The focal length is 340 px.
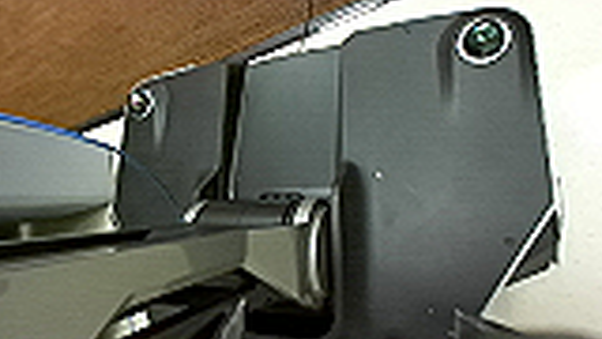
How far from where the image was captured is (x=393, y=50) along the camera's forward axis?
0.449 meters

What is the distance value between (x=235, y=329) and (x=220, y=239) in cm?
13.7

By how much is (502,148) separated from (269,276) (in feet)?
0.960

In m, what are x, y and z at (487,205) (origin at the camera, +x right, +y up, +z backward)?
(0.208, -0.040, -0.380)

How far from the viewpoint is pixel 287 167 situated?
0.508 meters

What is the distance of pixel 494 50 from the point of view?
0.395 m

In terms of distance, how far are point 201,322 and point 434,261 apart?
0.271 m

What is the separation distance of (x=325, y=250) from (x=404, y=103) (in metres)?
0.209

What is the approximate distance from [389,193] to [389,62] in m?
0.175

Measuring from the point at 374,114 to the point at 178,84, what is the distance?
0.346 meters

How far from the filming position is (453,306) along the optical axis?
37.8cm

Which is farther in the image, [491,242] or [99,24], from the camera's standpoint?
[99,24]

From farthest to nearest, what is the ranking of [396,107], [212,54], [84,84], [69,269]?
[84,84], [212,54], [396,107], [69,269]

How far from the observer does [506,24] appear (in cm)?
39.7

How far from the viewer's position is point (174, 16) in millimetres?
917

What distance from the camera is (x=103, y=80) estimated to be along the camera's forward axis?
104.2 centimetres

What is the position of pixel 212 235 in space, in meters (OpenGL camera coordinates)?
(-0.065, -0.048, -0.249)

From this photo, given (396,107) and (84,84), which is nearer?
(396,107)

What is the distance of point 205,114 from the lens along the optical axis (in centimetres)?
55.0

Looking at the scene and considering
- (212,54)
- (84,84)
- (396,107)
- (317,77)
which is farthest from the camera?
(84,84)

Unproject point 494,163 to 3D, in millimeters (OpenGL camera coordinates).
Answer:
(219, 6, -384)

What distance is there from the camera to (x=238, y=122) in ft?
1.822
